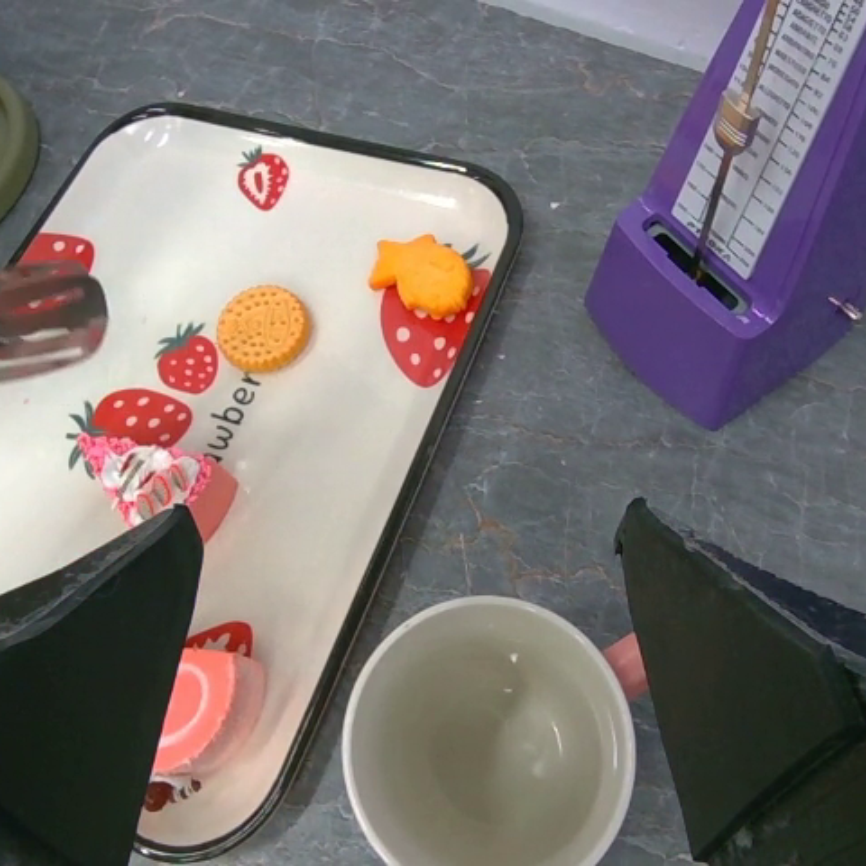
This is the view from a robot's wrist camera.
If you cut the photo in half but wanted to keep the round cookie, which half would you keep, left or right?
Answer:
left
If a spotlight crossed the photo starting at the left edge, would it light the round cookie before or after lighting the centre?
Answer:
before
